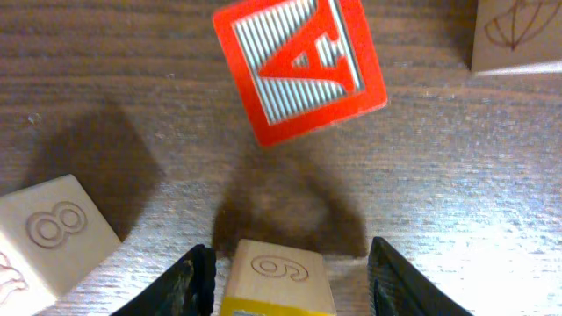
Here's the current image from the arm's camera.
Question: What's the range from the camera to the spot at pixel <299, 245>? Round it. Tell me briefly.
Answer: 10 cm.

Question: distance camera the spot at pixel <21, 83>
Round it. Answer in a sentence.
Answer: Its depth is about 10 cm.

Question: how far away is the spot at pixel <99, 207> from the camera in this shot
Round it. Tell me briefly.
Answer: Roughly 10 cm.

